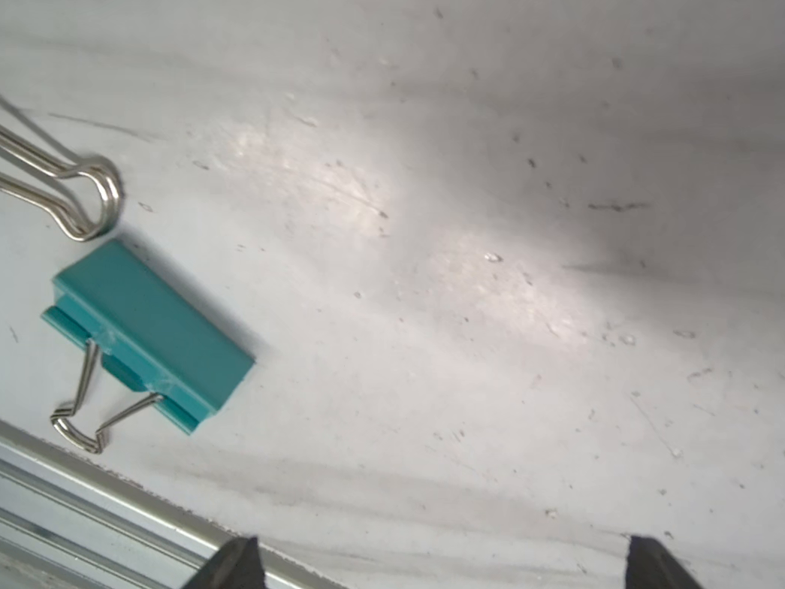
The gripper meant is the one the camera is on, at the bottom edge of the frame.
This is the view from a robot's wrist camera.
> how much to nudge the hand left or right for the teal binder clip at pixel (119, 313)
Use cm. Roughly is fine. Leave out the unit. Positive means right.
-8
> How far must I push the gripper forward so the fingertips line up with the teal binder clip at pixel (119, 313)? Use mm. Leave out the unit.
48
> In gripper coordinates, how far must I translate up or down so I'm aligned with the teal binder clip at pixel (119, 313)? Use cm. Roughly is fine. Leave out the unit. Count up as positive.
2
